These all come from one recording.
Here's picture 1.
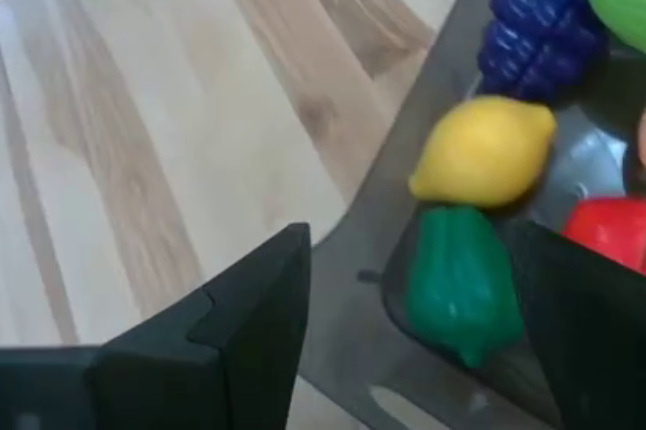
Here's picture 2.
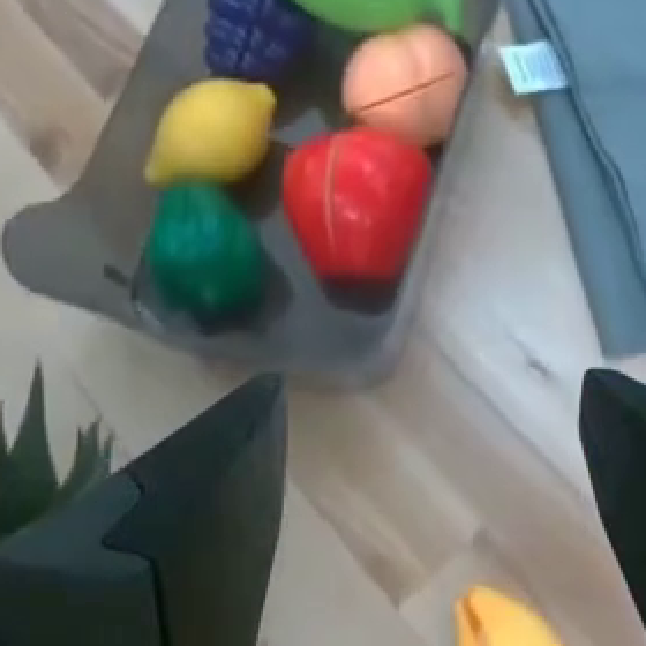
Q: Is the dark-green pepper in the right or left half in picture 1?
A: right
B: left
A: A: right
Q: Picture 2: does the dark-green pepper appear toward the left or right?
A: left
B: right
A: A: left
